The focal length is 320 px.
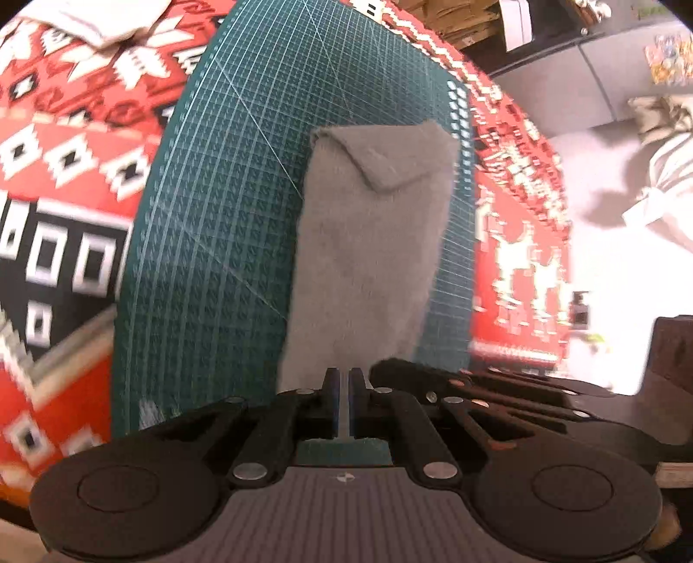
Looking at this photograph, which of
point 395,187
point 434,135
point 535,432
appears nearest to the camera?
point 535,432

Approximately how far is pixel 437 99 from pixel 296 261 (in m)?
0.278

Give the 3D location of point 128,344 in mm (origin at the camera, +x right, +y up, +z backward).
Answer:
(-124, -24, -152)

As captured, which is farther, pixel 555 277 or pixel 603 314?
pixel 603 314

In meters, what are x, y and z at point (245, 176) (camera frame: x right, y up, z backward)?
(-0.066, 0.083, -0.192)

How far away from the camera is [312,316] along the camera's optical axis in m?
0.196

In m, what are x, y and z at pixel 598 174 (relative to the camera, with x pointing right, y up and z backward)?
(1.215, 0.617, -1.104)

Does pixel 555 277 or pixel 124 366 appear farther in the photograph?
pixel 555 277

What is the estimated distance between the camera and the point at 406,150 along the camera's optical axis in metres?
0.215

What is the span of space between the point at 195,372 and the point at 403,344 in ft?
0.466

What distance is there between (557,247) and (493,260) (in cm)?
24.3

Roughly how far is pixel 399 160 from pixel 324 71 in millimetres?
115

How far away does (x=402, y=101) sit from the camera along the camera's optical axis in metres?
0.277

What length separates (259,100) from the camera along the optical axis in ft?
0.640

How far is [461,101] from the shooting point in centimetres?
33.7

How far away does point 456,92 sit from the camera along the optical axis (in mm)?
334

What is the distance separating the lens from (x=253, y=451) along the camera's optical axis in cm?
6.5

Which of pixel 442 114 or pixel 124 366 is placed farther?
pixel 442 114

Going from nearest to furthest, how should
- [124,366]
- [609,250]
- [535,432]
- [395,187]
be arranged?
[535,432] → [124,366] → [395,187] → [609,250]

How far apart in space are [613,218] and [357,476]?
1.622 m

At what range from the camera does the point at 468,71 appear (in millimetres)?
365

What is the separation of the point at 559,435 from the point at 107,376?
0.681 ft

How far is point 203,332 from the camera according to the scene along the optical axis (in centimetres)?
17.7
